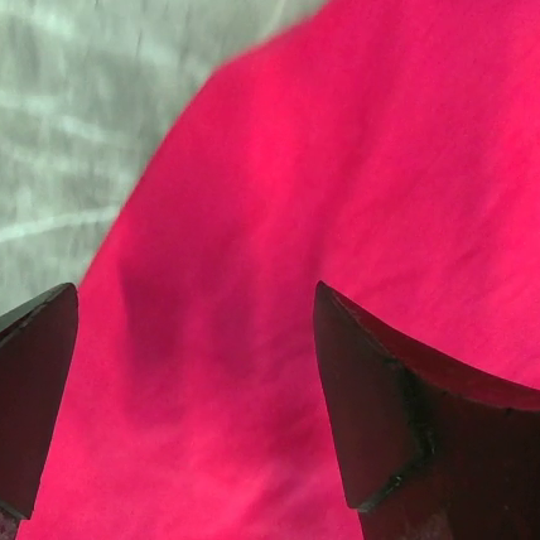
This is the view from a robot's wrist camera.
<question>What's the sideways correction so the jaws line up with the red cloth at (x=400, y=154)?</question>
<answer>right: 69 millimetres</answer>
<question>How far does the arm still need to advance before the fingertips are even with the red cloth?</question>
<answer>around 46 millimetres</answer>
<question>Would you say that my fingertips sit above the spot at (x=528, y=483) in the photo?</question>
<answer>yes</answer>
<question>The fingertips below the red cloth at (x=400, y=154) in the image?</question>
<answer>yes</answer>
